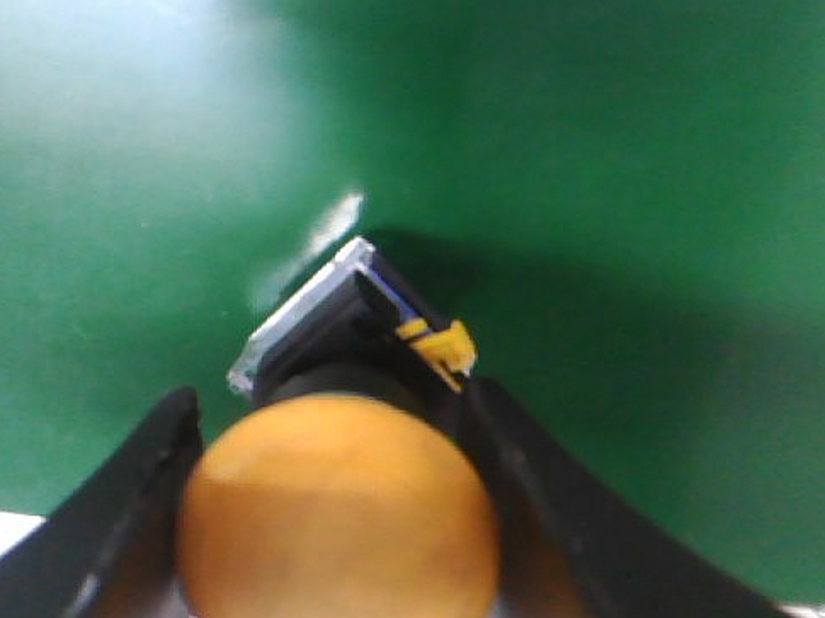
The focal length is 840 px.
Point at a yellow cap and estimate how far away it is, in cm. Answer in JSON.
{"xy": [341, 523], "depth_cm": 8.5}
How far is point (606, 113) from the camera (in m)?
0.16
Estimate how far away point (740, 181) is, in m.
0.17
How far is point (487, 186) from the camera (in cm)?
16.6
